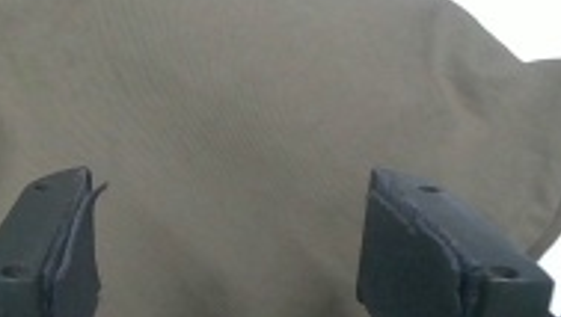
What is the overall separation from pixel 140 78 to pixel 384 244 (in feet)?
0.33

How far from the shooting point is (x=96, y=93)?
0.580ft

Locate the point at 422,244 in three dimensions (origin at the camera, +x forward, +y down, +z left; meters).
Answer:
(0.087, 0.011, -0.018)

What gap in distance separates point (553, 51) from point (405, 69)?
1.87 inches

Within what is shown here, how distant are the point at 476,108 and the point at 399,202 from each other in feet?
0.28

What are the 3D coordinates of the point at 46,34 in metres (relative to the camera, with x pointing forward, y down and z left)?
(0.185, -0.037, 0.069)

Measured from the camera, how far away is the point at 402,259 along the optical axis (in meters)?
0.09

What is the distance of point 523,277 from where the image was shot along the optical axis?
0.251 feet

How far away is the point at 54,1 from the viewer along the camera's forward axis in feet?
0.62

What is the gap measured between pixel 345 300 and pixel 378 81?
0.196ft

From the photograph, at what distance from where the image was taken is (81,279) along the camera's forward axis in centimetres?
8.3

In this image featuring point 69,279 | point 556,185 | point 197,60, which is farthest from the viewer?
point 197,60

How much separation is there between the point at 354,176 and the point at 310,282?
2.9 centimetres

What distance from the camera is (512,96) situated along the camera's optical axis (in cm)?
17.0

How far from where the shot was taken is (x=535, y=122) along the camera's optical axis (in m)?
0.16

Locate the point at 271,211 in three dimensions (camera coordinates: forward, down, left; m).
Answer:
(0.163, 0.014, 0.003)

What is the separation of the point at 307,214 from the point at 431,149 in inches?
1.34

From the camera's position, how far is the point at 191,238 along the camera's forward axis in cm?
15.9

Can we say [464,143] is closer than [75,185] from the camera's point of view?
No

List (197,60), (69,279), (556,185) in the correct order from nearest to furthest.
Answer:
1. (69,279)
2. (556,185)
3. (197,60)

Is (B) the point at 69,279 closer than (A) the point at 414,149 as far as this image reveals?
Yes

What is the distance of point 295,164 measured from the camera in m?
0.17
